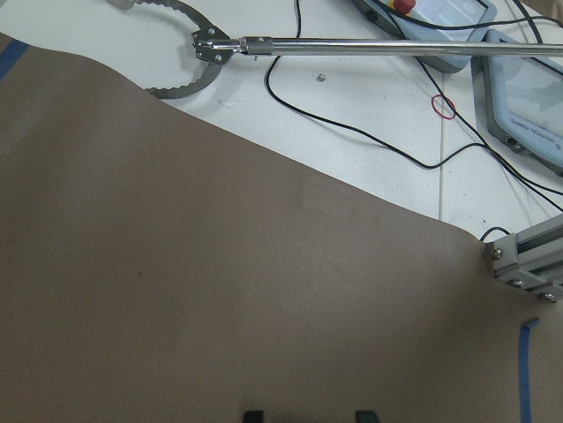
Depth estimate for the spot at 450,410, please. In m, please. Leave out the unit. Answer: 0.263
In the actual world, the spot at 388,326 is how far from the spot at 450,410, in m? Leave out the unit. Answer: 0.065
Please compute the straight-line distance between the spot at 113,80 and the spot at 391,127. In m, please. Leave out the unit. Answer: 0.356
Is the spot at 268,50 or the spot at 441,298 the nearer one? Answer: spot at 441,298
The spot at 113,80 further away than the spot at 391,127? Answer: No
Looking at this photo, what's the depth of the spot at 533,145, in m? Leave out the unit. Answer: 0.579
